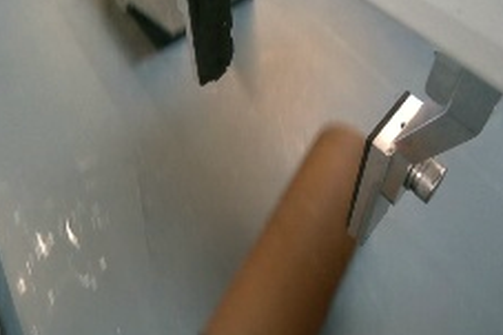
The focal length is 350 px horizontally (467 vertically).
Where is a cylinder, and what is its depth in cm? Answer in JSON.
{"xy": [262, 331], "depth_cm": 12.9}
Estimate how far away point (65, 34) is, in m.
0.27
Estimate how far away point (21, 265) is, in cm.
18.1
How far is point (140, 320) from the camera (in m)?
0.17
